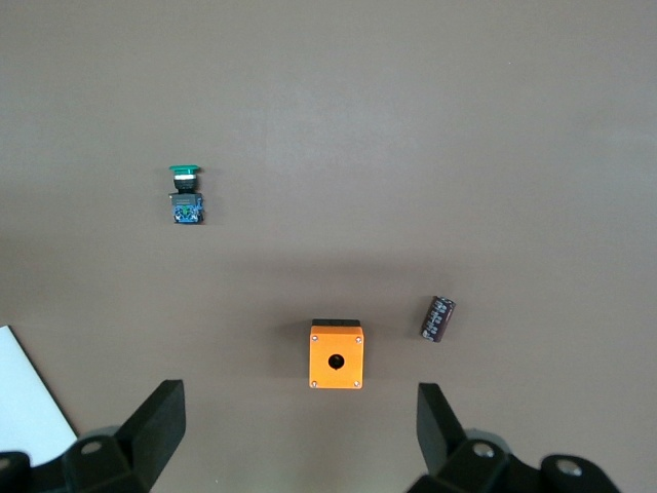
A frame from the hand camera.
Check whether the width of the orange box is under 4.3 cm. Return a boolean.
false
At what distance from the camera does the orange box appear?
53.3 cm
